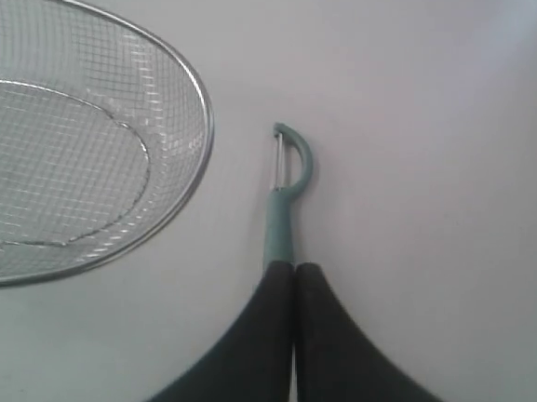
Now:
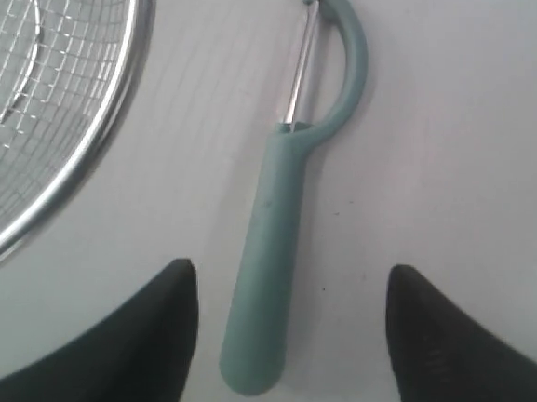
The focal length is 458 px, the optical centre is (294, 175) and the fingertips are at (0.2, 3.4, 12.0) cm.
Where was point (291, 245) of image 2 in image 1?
[290, 242]
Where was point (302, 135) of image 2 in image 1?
[286, 191]
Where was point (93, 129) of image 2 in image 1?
[196, 172]
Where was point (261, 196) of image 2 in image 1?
[269, 222]
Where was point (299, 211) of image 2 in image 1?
[291, 227]
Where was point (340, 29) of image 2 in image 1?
[295, 146]
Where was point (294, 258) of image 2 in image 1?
[293, 251]
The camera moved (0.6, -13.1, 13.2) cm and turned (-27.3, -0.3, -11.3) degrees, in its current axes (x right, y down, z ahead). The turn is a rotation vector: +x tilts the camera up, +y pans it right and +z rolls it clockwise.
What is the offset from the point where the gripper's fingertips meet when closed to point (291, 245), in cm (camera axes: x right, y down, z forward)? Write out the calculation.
Same point in image 1: (290, 242)
Lens distortion: small
Corrected for the turn = (290, 242) rotated by (27.3, 0.3, 11.3) degrees = (301, 17)
Disparity in y = 17 - 245 = -228 px
Pixels from centre = 17 - 175 = -158 px
Depth = (focal length * move down - pixels from centre * move ahead) / disparity = (458 * (-13.1) - (-158) * 13.2) / (-228) = (-5999.8 - (-2085.6)) / (-228) = -3914.2 / (-228) = 17.2 cm
Right of the camera = (x - centre x) * depth / focal length = (291 - 294) * 17.2 / 458 = -0.1 cm
Down from the camera = (y - centre y) * depth / focal length = (245 - 175) * 17.2 / 458 = 2.6 cm
From the fingertips = (right, down, depth) - fingertips = (-0.1, 2.6, 17.2) - (0.2, 3.4, 12.0) = (-0.3, -0.8, 5.2) cm
Between the fingers? no
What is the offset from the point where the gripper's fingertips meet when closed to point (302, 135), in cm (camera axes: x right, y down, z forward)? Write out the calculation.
Same point in image 1: (286, 191)
Lens distortion: small
Corrected for the turn = (286, 191) rotated by (27.3, 0.3, 11.3) degrees = (308, -42)
Disparity in y = -42 - 135 = -177 px
Pixels from centre = -42 - 175 = -217 px
Depth = (focal length * move down - pixels from centre * move ahead) / disparity = (458 * (-13.1) - (-217) * 13.2) / (-177) = (-5999.8 - (-2864.4)) / (-177) = -3135.4 / (-177) = 17.7 cm
Right of the camera = (x - centre x) * depth / focal length = (302 - 294) * 17.7 / 458 = 0.3 cm
Down from the camera = (y - centre y) * depth / focal length = (135 - 175) * 17.7 / 458 = -1.5 cm
From the fingertips = (right, down, depth) - fingertips = (0.3, -1.5, 17.7) - (0.2, 3.4, 12.0) = (0.1, -4.9, 5.7) cm
Between the fingers? no
